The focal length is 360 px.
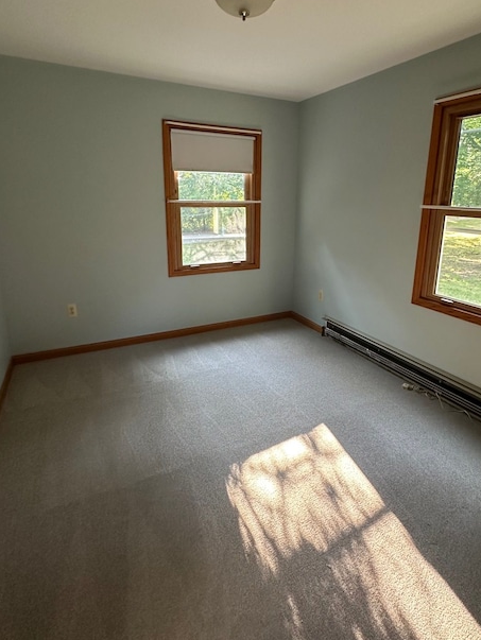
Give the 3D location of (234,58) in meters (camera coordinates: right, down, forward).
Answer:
(-0.04, -1.87, 2.37)

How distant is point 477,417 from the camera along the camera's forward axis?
89.9 inches

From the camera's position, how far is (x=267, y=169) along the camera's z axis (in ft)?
11.5

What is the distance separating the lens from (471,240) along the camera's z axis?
218cm

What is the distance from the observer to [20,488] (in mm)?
1933

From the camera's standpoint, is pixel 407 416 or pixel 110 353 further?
pixel 110 353

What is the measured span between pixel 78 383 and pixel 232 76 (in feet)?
8.92

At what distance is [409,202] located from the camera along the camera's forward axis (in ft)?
8.15

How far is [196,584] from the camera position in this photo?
1.46 meters

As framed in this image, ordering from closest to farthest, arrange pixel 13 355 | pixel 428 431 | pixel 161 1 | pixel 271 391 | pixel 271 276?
pixel 161 1 → pixel 428 431 → pixel 271 391 → pixel 13 355 → pixel 271 276

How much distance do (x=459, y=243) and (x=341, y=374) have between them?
1306 mm

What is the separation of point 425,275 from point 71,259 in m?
2.83

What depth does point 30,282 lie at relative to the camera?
3020mm

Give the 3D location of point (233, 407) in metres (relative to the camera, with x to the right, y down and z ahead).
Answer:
(-0.04, 0.57, 2.51)

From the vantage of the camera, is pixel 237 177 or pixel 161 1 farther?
pixel 237 177

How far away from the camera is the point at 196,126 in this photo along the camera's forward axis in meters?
3.09

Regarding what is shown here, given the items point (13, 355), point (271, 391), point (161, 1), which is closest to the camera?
point (161, 1)

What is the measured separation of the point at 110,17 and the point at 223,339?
103 inches

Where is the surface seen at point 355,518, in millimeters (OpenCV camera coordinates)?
(522, 871, 1671)

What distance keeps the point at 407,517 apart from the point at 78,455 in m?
1.71

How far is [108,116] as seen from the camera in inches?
111

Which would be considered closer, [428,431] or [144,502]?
[144,502]

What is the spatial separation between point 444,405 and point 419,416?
0.82ft
